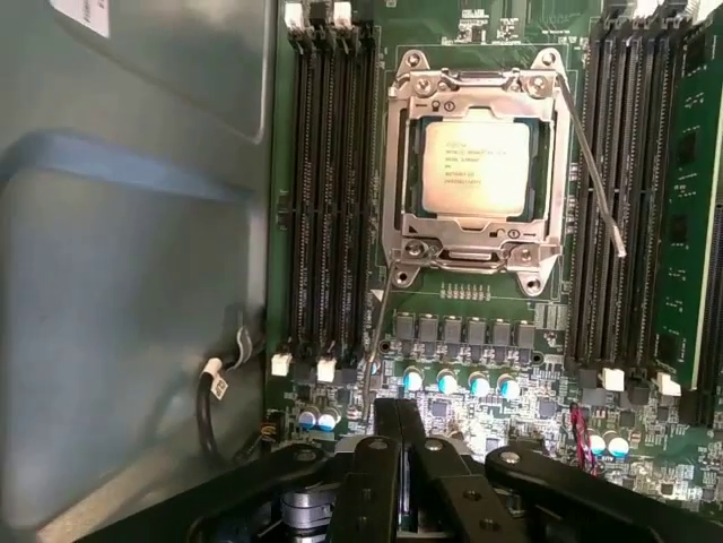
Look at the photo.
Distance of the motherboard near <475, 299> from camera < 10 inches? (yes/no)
Yes.

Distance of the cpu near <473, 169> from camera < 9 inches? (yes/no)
Yes.

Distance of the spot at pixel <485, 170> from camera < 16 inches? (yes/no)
Yes.

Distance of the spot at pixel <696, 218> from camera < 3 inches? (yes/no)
No.

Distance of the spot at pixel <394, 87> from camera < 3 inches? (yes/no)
No.

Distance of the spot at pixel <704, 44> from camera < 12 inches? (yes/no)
Yes.

